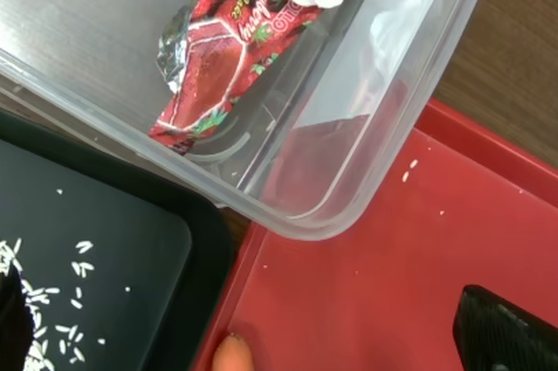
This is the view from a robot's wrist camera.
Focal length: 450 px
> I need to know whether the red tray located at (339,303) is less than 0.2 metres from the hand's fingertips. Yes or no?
yes
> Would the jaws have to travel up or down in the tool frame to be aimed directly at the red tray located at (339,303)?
down
